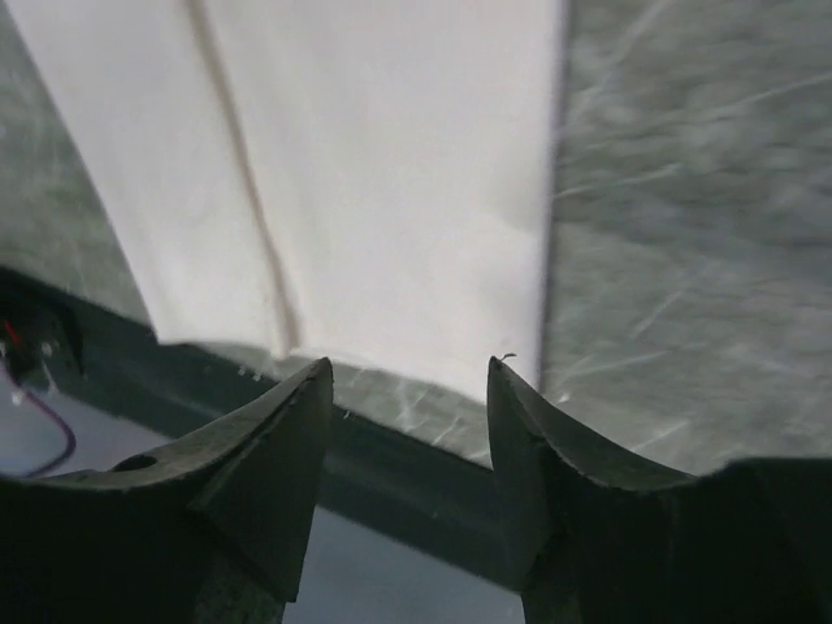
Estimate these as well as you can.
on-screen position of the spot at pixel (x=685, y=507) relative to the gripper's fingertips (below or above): Below.
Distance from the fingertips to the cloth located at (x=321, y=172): 0.119 m.
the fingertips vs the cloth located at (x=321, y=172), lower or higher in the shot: Lower.
